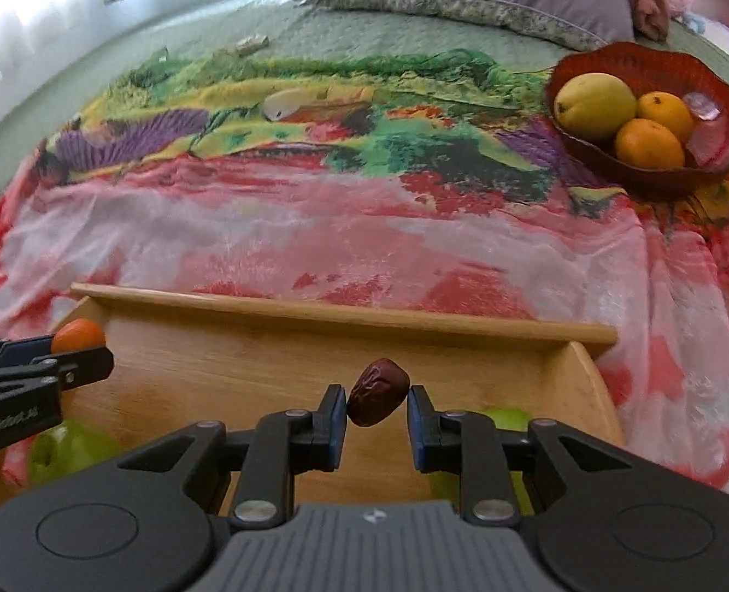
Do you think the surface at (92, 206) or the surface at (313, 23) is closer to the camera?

The surface at (92, 206).

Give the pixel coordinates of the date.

(378, 393)

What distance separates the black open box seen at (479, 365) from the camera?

I don't see the black open box anywhere in the frame.

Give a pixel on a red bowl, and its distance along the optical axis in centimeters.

(649, 65), 30.8 centimetres

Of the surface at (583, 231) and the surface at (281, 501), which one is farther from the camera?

The surface at (583, 231).

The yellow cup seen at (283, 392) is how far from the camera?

This image doesn't seem to have a yellow cup in it.

